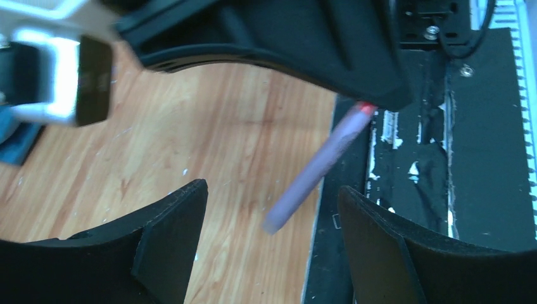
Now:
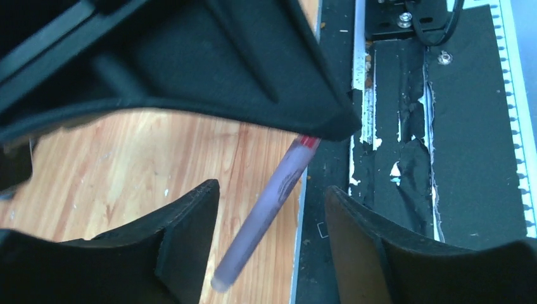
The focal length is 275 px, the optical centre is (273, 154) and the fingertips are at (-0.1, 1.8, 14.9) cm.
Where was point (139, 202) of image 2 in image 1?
[156, 179]
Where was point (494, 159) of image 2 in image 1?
[508, 166]
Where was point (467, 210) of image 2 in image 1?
[481, 211]
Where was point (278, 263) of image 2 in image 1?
[295, 248]
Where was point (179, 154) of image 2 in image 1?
[201, 136]
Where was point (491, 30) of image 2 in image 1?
[511, 51]
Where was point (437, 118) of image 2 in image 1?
[456, 125]
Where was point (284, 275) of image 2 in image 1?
[299, 259]
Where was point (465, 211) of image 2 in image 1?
[479, 211]
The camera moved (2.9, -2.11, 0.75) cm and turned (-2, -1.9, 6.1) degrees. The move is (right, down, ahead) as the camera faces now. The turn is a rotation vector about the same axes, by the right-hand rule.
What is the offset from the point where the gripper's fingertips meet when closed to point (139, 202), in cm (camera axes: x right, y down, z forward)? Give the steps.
Same point in image 1: (156, 179)
Lens distortion: small
Without the rotation = (156, 179) rotated by (2, 1.9, -6.1) degrees = (170, 181)
Disparity in x = 170 - 139 = 31 px
Pixels from centre = 170 - 273 = -103 px
Depth = (focal length * move right - pixels from centre * move ahead) / disparity = (275 * 2.9 - (-103) * 0.75) / 31 = (797.5 - (-77.25)) / 31 = 874.75 / 31 = 28.2 cm
Right of the camera: about -13.9 cm
Down from the camera: about 5.0 cm
From the fingertips = (right, down, depth) - fingertips = (-13.9, 5.0, 28.2) - (-0.1, 1.8, 14.9) = (-13.8, 3.2, 13.3) cm
Is that point where the fingertips would close? no
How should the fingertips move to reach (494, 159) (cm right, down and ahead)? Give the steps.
Same point in image 1: (508, 166)
Lens distortion: small
Without the rotation = (508, 166) rotated by (2, 1.9, -6.1) degrees = (524, 130)
Disparity in x = 524 - 494 = 30 px
Pixels from centre = 524 - 273 = 251 px
Depth = (focal length * move right - pixels from centre * move ahead) / disparity = (275 * 2.9 - 251 * 0.75) / 30 = (797.5 - 188.25) / 30 = 609.25 / 30 = 20.3 cm
Right of the camera: about 16.7 cm
Down from the camera: about 0.3 cm
From the fingertips = (right, down, depth) - fingertips = (16.7, 0.3, 20.3) - (-0.1, 1.8, 14.9) = (16.8, -1.5, 5.4) cm
Is that point where the fingertips would close? no
